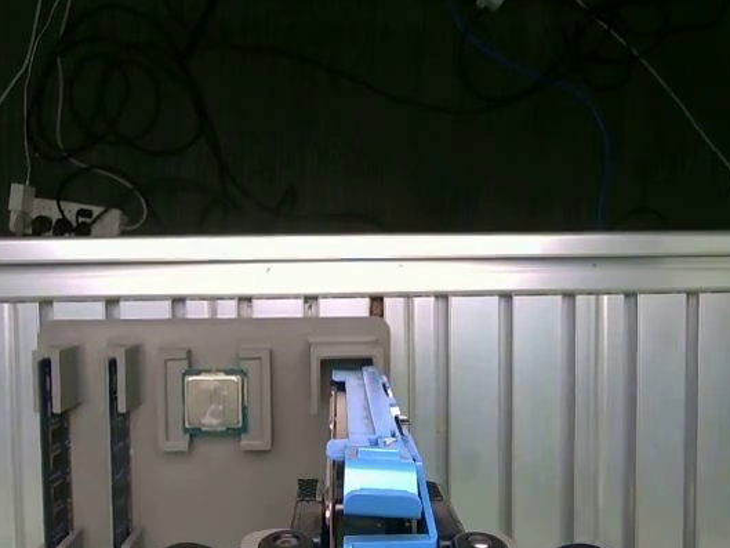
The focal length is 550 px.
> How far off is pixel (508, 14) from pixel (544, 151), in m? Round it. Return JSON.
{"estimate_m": 0.30}
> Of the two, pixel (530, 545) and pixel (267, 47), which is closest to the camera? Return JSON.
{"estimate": "pixel (530, 545)"}
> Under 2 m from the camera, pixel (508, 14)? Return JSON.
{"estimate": true}
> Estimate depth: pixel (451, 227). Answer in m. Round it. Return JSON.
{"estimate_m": 1.18}
